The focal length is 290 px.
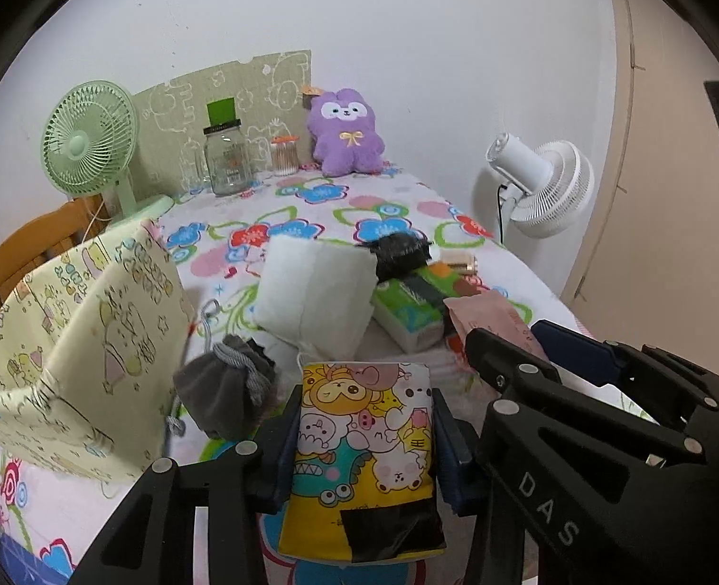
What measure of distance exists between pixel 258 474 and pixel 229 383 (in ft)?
0.288

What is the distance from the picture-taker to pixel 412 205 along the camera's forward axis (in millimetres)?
399

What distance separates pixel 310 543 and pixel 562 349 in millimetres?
137

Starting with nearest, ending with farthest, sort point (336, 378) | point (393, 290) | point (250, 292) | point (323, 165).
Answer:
point (336, 378)
point (393, 290)
point (250, 292)
point (323, 165)

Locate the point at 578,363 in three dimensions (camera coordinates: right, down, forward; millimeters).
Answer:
(104, 31, 107)

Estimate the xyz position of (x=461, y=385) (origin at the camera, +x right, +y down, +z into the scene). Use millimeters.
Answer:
(65, 58, 171)

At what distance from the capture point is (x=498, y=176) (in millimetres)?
774

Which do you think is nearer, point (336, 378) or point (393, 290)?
point (336, 378)

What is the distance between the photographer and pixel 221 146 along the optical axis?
436mm

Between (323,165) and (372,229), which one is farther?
(323,165)

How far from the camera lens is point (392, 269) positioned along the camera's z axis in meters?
0.227

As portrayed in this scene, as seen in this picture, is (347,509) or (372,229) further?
(372,229)

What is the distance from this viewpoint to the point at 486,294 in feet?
0.543

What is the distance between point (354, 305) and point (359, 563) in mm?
134

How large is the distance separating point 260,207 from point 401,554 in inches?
17.73

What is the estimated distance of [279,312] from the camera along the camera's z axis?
190 millimetres

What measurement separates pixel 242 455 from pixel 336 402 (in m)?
0.040

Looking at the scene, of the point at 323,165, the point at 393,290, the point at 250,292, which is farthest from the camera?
the point at 323,165

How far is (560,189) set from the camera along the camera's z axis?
20.64 inches

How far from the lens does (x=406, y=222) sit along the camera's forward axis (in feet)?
1.167

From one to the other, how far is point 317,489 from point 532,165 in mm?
744

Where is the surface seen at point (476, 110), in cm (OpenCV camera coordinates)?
(31.0, -50.1, 63.3)

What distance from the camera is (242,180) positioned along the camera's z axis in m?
0.492
